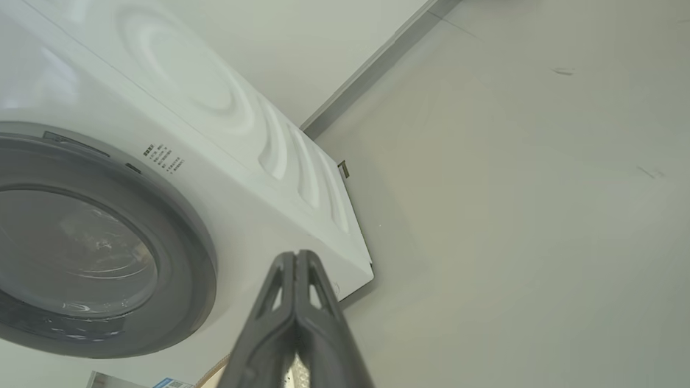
Operator: What's the range from the camera to the point at x=311, y=10, in cm?
Robot: 97.0
Operator: Please tell me the depth of the point at x=403, y=4 as seen from the camera. Measure in cm.
Robot: 100.8
Operator: Depth of the point at x=177, y=248 from the viewer, in cm?
Robot: 46.5
Operator: depth of the point at x=688, y=173
Measure in cm.
Robot: 46.7
Operator: What's the depth of the point at x=54, y=129 in this frame, in cm?
Robot: 37.4
Operator: Let me know the depth of the point at x=291, y=12. Measure in cm.
Robot: 96.4
Operator: i need the depth for the point at x=60, y=213
Measure in cm.
Robot: 42.9
